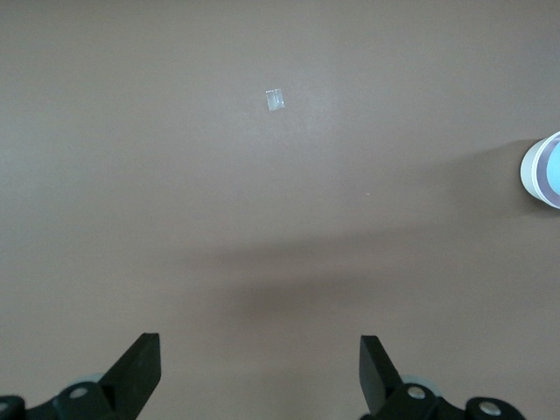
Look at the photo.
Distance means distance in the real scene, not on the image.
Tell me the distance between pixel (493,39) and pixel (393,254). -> 14.0 in
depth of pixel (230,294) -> 22.4 in from the camera.
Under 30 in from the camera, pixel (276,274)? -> Yep.
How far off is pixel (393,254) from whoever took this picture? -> I'd estimate 21.7 in.
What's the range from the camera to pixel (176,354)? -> Somewhere near 23.2 in.
